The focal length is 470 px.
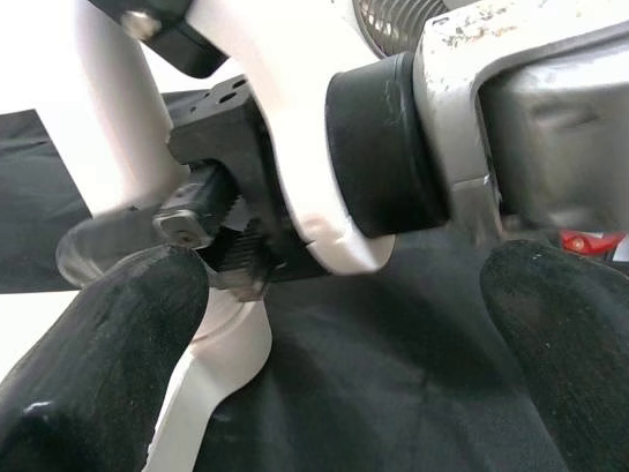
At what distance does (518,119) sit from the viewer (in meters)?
0.085

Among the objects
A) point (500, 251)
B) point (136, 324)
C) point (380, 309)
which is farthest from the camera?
point (380, 309)

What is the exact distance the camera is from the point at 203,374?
0.625 ft

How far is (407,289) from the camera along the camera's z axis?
0.241 m

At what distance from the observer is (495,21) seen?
88mm

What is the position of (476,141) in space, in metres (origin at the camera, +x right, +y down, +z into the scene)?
(0.030, -0.018, 0.089)

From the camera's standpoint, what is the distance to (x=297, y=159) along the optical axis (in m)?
0.106

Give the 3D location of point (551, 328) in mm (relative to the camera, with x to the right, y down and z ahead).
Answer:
(38, 15, 77)

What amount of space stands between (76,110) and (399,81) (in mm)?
107

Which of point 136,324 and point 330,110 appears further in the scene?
point 330,110

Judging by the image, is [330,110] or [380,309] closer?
[330,110]

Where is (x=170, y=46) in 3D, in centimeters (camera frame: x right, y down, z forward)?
(-3.4, -4.5, 11.1)

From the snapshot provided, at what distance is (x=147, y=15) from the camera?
101 millimetres

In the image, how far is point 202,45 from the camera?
108 millimetres

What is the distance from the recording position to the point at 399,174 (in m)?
0.099

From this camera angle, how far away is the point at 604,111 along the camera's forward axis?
0.077m

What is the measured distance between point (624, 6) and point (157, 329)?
0.091m

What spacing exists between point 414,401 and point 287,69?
14.5cm

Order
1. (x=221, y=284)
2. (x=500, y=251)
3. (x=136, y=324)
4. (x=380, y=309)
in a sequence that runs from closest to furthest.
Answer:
(x=136, y=324), (x=500, y=251), (x=221, y=284), (x=380, y=309)

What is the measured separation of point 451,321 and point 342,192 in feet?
0.447
